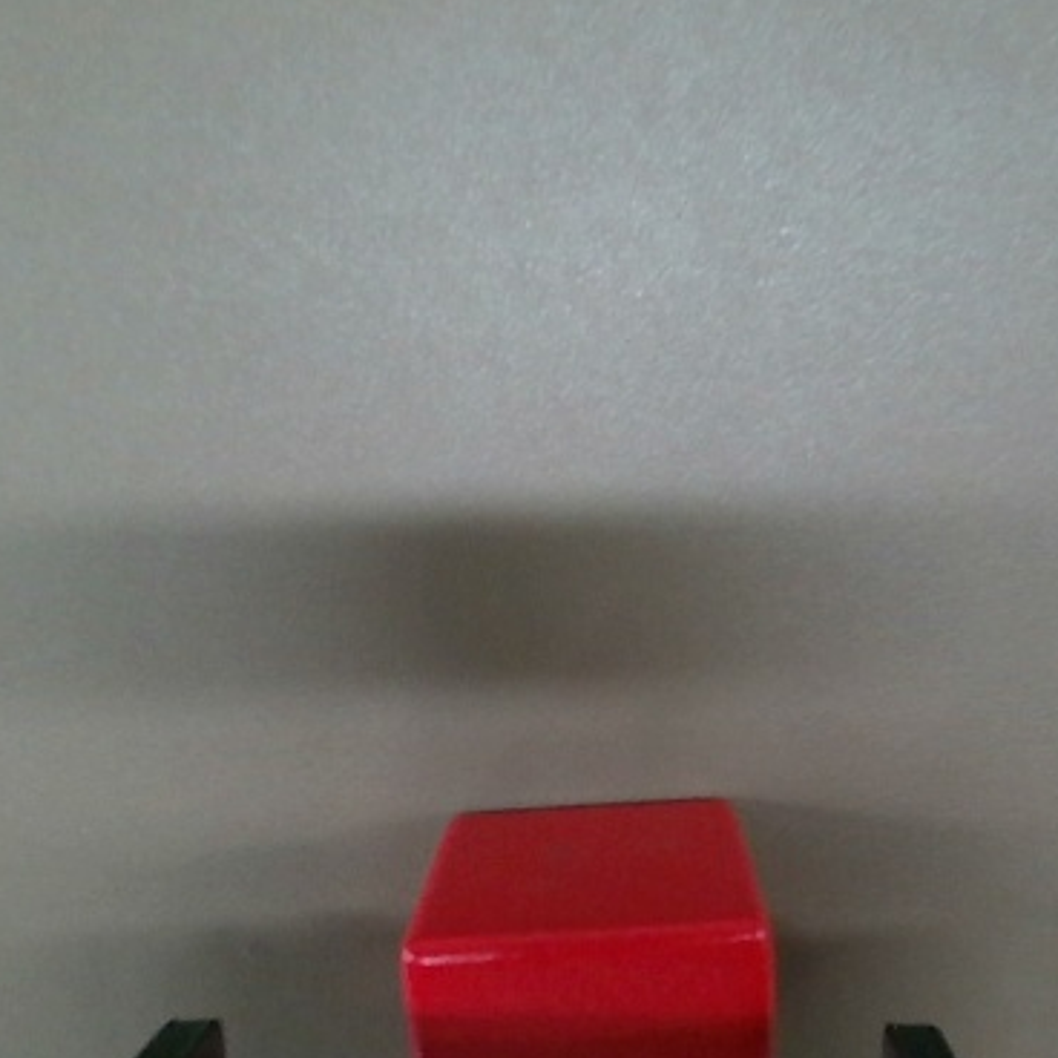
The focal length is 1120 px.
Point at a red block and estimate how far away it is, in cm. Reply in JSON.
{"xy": [590, 944], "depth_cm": 14.8}
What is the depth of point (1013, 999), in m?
0.202
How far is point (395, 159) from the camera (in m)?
0.171
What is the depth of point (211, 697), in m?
0.187
